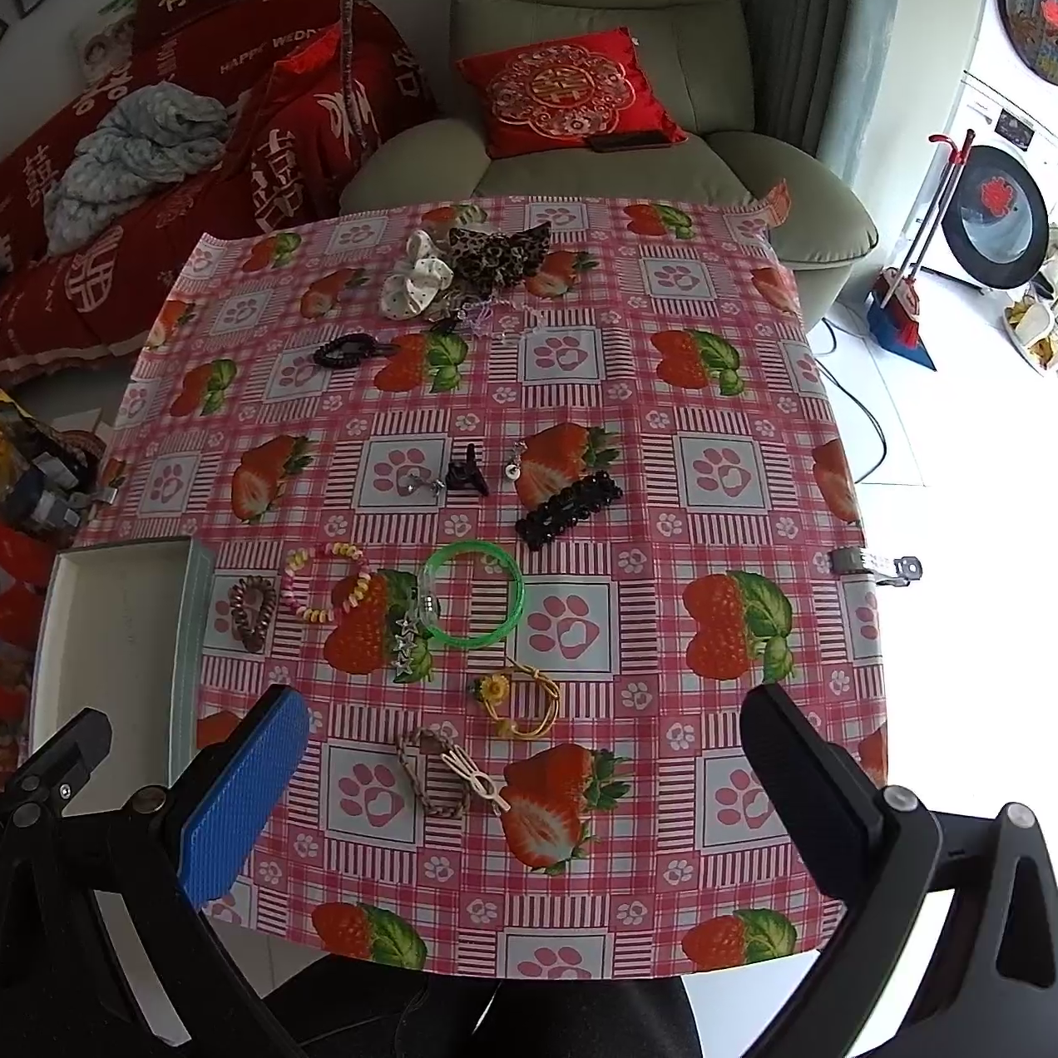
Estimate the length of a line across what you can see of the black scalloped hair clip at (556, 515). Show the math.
Real size ~ 8.1 cm
Endpoints: (521, 538), (612, 481)
Size in the image = sqrt((612 - 521)**2 + (538 - 481)**2) = 107 px
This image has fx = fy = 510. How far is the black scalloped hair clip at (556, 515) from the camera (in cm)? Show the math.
Distance = focal length * real size / size in the image = 510 * 8.1 / 107 = 38.6 cm
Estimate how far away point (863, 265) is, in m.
1.087
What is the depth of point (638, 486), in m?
0.381
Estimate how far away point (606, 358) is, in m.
0.433
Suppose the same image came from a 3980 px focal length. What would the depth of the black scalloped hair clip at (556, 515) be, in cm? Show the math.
Distance = focal length * real size / size in the image = 3980 * 8.1 / 107 = 301.3 cm
